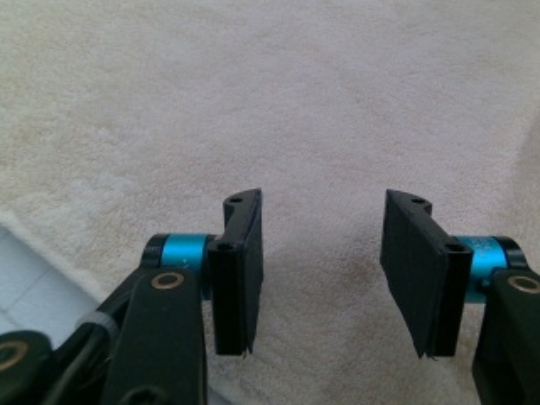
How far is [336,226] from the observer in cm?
13.0

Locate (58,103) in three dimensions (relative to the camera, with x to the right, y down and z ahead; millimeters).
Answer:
(-95, -45, 168)

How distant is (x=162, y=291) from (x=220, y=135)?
0.097 meters

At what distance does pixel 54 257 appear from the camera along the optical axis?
0.426 feet

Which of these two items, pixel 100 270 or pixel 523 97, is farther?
pixel 523 97

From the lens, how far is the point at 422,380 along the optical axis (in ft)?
0.340

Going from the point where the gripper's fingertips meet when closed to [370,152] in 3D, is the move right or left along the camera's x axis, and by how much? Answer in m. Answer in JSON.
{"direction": "right", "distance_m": 0.025}

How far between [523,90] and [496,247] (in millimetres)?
126

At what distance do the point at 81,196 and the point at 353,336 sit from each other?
0.362 ft

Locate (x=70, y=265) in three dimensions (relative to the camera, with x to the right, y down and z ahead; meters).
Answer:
(-0.068, 0.022, 0.128)

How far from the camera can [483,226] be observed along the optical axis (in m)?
0.127

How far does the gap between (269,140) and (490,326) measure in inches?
4.18

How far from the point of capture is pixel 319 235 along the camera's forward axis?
0.421ft

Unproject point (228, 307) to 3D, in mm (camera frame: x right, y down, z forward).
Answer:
(-8, 21, 73)

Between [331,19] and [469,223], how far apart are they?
131 millimetres

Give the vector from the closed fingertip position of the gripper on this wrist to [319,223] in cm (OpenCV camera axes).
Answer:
(0.2, 0.1, 1.9)

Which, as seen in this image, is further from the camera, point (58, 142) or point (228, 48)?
point (228, 48)

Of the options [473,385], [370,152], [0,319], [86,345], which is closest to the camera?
[86,345]

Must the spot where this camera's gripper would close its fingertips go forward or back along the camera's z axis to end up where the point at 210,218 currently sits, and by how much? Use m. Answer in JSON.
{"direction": "forward", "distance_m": 0.022}

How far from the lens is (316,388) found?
10.4cm

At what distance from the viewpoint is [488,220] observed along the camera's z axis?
129 millimetres

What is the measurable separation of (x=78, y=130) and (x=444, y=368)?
0.163 m

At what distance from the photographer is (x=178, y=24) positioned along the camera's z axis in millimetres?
195

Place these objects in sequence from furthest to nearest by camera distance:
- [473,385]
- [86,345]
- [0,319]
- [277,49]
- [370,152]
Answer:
[277,49] → [370,152] → [0,319] → [473,385] → [86,345]

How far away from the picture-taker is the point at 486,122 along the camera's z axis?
15.3cm

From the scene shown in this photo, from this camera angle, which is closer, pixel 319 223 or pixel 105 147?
pixel 319 223

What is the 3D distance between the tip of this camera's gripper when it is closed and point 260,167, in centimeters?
4.3
